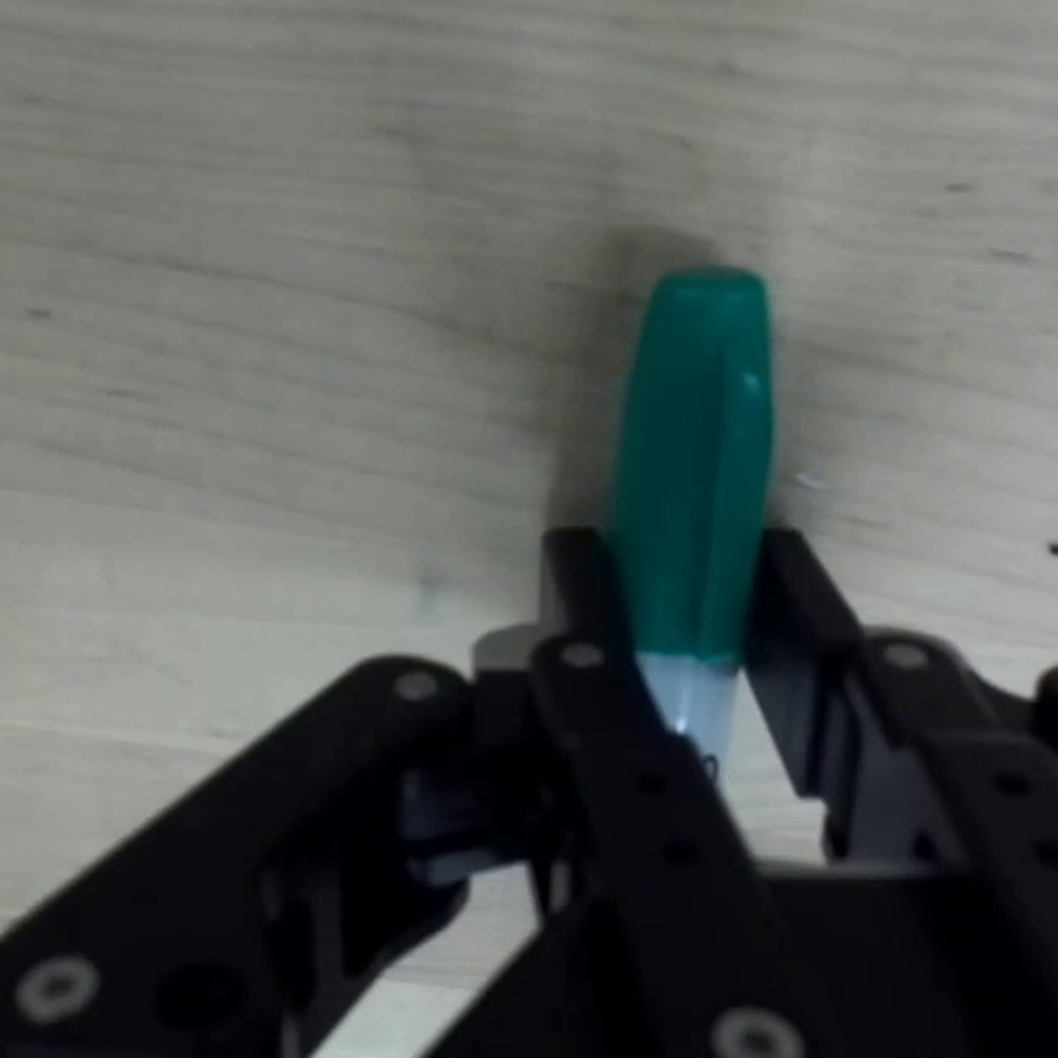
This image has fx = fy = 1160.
What's the physical length of the green cap @ x=698, y=441? Tell me briefly.
Somewhere around 5.1 cm.

Before I do anything, I need to know how wide the green cap @ x=698, y=441 is. Tell me briefly.
I'd put it at 2.0 cm.

